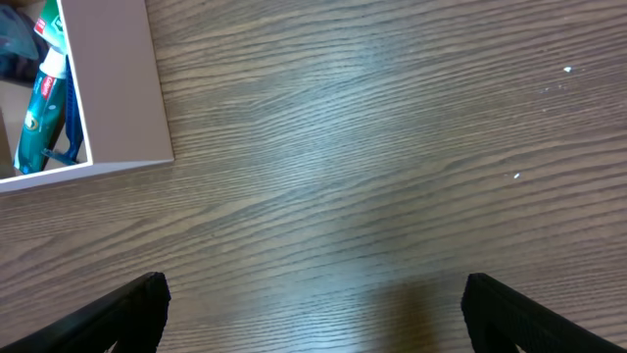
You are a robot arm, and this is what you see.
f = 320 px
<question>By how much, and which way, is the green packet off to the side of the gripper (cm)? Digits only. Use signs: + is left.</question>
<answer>+23.9</answer>
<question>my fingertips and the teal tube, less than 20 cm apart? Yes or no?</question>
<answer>No.</answer>
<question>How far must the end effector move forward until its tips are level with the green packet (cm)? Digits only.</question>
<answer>24.3</answer>
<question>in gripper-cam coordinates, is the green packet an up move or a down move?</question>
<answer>up</answer>
